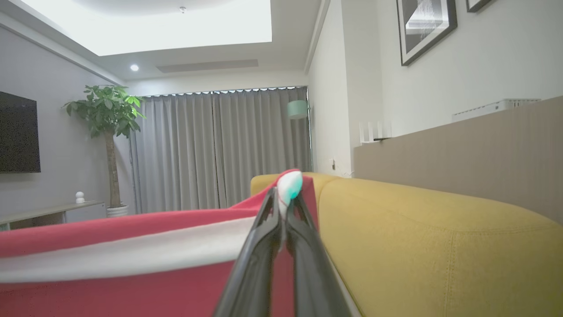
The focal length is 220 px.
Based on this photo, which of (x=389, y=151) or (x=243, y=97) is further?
(x=243, y=97)

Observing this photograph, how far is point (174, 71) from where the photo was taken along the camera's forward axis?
3.309 m

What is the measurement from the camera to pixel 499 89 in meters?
0.753

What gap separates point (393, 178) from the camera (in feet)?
3.556

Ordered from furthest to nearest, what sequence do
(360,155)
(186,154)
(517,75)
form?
1. (186,154)
2. (360,155)
3. (517,75)

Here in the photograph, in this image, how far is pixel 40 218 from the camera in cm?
198.1

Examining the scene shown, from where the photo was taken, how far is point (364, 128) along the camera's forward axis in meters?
1.582

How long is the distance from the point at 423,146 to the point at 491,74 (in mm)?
361

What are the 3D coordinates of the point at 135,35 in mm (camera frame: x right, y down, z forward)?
(-1690, -1629, 2427)

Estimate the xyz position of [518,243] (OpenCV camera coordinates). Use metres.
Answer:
(0.400, 0.113, 0.346)

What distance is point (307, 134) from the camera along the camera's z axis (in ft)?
11.558

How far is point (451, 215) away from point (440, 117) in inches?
34.39

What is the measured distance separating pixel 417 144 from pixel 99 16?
309.3cm

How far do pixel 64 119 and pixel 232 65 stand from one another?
7.250 feet

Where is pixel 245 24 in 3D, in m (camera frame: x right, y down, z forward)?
(-0.406, -1.694, 2.390)

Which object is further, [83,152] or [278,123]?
[278,123]

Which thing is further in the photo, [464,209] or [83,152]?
[83,152]

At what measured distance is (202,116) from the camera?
11.430 feet

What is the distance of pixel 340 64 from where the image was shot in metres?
1.753

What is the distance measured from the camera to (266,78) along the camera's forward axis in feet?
11.358

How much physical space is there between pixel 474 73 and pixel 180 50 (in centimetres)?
309.9

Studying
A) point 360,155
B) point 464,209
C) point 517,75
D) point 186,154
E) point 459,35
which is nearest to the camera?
point 464,209

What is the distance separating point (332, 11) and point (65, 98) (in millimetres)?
3033
